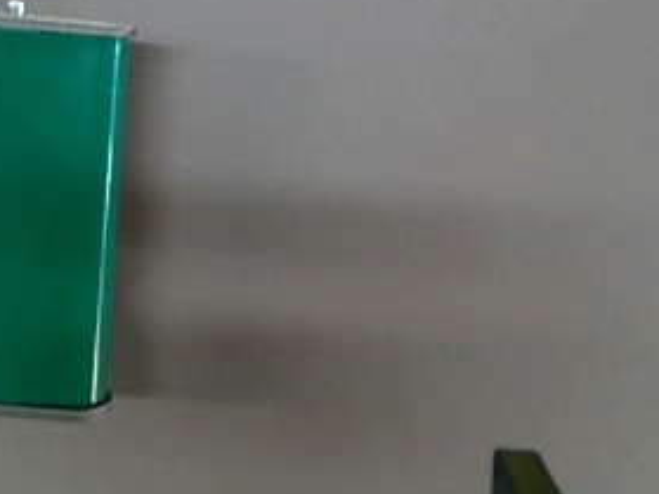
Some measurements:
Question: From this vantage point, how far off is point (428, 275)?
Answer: roughly 444 mm

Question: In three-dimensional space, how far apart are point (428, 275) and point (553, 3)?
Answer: roughly 140 mm

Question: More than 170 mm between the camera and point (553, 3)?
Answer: yes

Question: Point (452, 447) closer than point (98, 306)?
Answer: no

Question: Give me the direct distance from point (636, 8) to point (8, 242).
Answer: roughly 296 mm

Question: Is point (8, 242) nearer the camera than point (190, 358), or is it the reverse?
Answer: point (8, 242)

